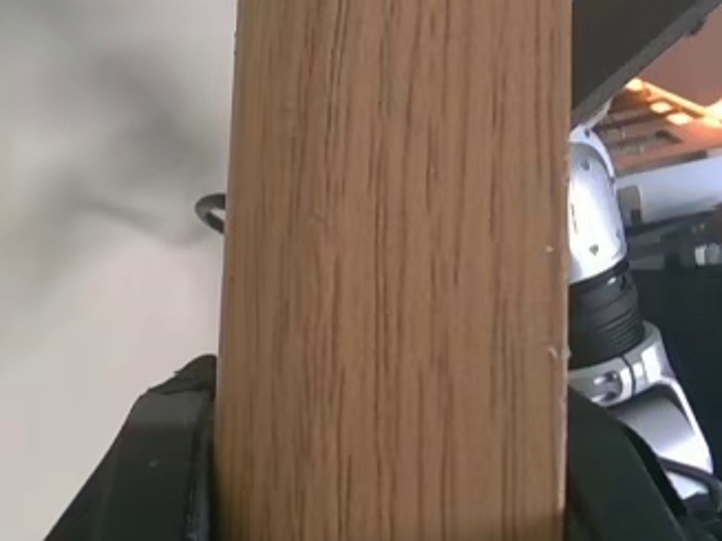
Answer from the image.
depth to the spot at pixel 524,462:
7.0 cm
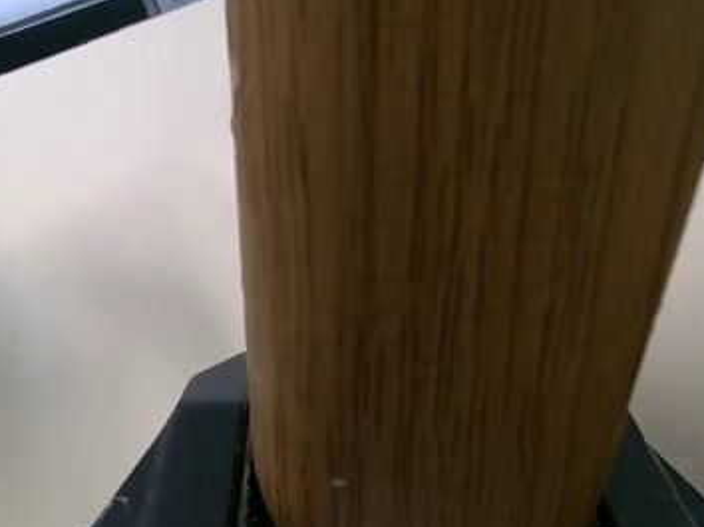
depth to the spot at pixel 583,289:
5.5 cm
